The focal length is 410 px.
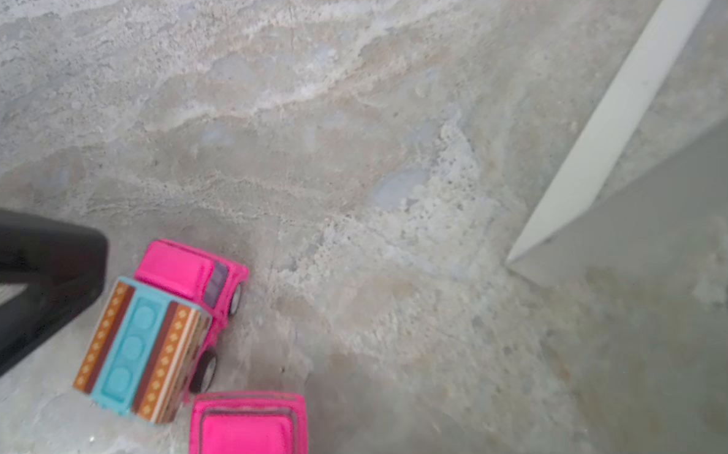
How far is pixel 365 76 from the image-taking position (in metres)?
0.158

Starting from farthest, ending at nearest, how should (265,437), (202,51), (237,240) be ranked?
(202,51), (237,240), (265,437)

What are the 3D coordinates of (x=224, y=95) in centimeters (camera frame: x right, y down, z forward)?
(-5.2, -4.6, 15.0)

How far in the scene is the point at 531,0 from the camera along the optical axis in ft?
0.571

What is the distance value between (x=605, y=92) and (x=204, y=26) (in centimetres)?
13.9

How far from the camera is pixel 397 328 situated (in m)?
0.131

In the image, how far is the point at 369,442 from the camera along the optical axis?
0.120 metres

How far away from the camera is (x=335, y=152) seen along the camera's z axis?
5.80 inches

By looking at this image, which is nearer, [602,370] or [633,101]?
[602,370]

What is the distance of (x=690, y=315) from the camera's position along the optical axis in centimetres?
14.4

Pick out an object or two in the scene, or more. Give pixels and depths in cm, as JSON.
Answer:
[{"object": "pink-and-green car", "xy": [247, 443], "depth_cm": 8.0}]

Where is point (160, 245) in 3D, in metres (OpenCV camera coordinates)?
(-0.054, 0.004, 0.101)

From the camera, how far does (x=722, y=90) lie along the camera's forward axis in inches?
6.64

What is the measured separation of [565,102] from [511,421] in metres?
0.097

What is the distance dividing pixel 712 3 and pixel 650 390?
121 mm

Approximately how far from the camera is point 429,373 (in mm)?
128

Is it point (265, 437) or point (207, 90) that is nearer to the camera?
point (265, 437)

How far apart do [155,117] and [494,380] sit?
0.139m
